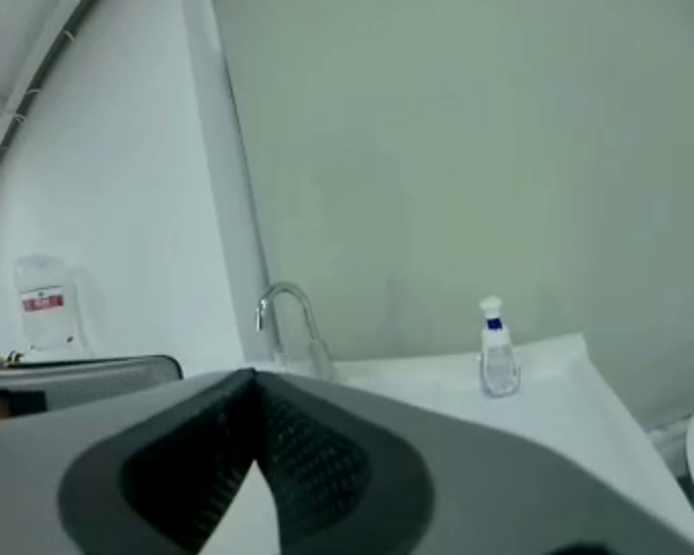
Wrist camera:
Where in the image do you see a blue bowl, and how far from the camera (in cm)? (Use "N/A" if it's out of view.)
N/A

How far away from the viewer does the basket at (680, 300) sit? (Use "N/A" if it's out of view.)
N/A

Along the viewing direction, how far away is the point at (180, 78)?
73.2 cm

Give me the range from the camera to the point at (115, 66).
83.6 cm

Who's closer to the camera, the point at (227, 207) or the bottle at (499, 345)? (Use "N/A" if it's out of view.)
the bottle at (499, 345)

